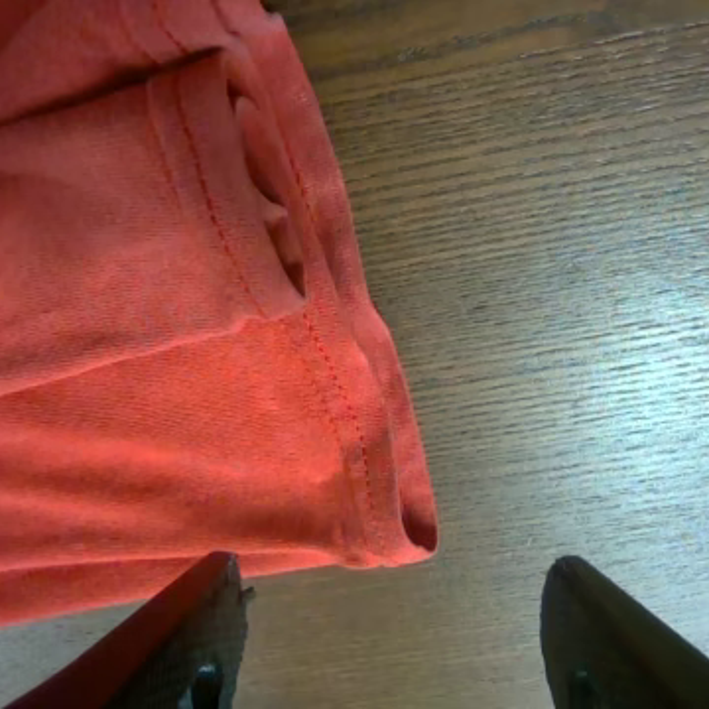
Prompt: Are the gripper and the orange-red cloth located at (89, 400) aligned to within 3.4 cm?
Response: No

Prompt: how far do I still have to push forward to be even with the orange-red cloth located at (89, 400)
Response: 2.5 in

